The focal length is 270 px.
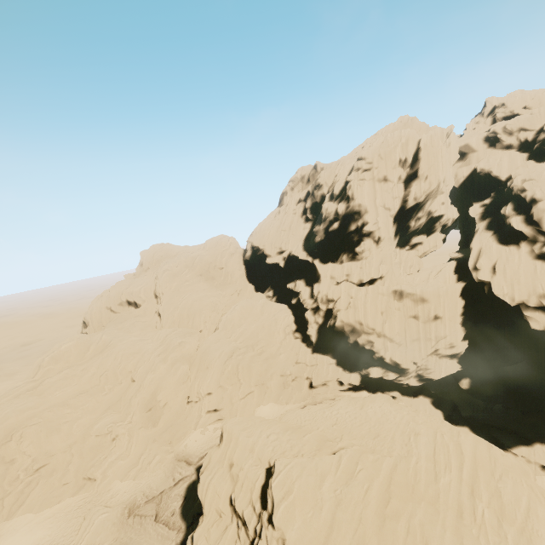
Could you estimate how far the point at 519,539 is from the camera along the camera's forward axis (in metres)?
17.1

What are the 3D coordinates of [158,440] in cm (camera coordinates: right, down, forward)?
(-1557, 2303, 3731)

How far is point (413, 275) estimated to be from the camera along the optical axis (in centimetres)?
4659

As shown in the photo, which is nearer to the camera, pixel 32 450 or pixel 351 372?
pixel 32 450

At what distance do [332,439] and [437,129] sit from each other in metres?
46.6

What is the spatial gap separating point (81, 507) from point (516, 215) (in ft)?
219

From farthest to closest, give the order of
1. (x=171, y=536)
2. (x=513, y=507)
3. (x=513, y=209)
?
(x=513, y=209)
(x=171, y=536)
(x=513, y=507)

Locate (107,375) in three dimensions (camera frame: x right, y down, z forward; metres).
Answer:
(-24.45, 15.23, 40.44)

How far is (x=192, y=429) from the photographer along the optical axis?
39969 millimetres

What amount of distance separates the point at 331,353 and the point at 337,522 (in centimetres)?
3041

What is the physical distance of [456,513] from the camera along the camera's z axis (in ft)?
59.9

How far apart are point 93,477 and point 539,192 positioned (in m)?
68.1

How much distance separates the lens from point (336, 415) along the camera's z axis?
98.9 feet

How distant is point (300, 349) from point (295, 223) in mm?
26037

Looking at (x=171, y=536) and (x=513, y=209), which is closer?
(x=171, y=536)

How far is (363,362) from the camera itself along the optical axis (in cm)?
4272

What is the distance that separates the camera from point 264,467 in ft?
66.5

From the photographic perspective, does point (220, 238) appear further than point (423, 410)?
Yes

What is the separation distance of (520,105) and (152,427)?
284 feet

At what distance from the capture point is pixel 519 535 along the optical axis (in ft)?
56.9

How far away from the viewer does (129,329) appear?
168 ft

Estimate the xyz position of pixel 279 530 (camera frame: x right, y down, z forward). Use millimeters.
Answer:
(418, 14923, 15734)

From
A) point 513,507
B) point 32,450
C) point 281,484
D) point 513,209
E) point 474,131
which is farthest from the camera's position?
point 474,131
